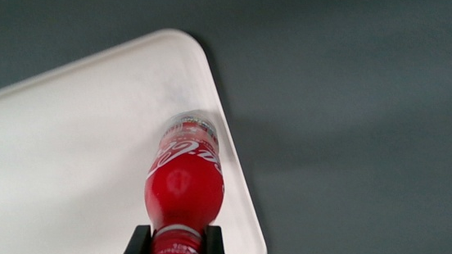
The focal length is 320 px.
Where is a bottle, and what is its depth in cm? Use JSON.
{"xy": [184, 188], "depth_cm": 18.1}
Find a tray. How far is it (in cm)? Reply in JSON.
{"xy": [51, 161], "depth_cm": 32.9}
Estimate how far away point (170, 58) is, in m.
0.29
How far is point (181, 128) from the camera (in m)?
0.26
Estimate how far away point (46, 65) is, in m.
0.30
